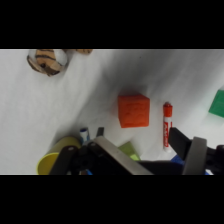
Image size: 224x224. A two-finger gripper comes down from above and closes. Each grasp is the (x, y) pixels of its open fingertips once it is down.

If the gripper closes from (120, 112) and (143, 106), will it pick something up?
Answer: No

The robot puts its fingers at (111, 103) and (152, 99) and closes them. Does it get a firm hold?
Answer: Yes

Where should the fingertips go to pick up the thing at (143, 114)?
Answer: [[117, 123], [147, 95]]

